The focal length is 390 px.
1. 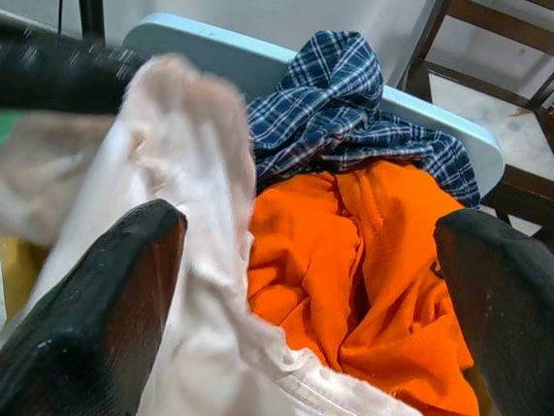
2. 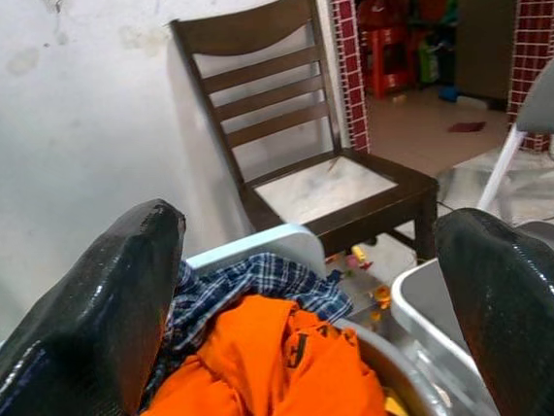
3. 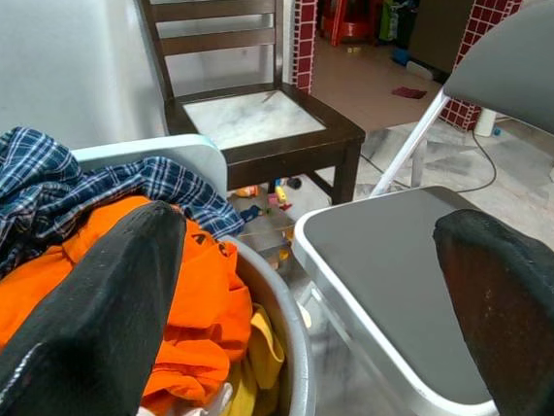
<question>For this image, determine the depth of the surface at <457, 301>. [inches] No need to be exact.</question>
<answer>The surface at <457, 301> sits about 4 inches away.</answer>
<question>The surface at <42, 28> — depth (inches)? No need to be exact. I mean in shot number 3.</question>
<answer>Somewhere near 36 inches.</answer>
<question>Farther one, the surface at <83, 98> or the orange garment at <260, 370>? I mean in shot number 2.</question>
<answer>That would be the surface at <83, 98>.</answer>
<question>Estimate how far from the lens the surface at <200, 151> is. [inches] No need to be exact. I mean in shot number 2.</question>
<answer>Close to 44 inches.</answer>
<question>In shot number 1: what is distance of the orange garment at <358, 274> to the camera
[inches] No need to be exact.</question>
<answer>The orange garment at <358, 274> sits about 9 inches away.</answer>
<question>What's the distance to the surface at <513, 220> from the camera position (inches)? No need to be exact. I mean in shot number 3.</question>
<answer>Approximately 50 inches.</answer>
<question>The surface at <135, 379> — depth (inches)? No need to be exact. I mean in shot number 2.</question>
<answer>I'd say 3 inches.</answer>
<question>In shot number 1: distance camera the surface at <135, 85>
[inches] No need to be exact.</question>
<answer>6 inches or so.</answer>
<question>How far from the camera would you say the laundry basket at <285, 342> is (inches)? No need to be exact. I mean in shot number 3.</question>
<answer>12 inches.</answer>
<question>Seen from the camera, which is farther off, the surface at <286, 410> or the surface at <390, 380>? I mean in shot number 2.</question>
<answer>The farther one is the surface at <390, 380>.</answer>
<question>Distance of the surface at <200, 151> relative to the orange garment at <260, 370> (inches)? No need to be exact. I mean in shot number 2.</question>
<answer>~36 inches</answer>
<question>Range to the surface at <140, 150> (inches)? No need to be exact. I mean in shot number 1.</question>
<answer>The depth is 6 inches.</answer>
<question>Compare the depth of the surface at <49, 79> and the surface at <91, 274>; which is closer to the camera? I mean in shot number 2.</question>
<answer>Going with the surface at <91, 274>.</answer>
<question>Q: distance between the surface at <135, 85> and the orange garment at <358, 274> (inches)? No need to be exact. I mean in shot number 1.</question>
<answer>Approximately 6 inches.</answer>
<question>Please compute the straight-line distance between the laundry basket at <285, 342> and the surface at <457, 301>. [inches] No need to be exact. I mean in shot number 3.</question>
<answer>Straight line: 9 inches.</answer>
